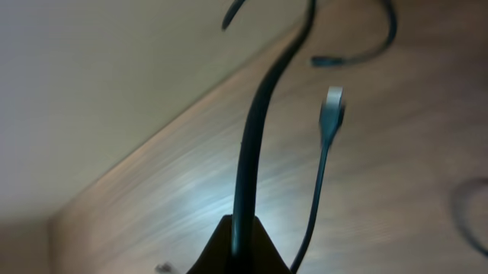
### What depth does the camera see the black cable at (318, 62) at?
17.0 in

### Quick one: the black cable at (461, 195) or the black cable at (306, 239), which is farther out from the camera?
The black cable at (306, 239)

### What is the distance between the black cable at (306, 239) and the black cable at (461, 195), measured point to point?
8.7 in

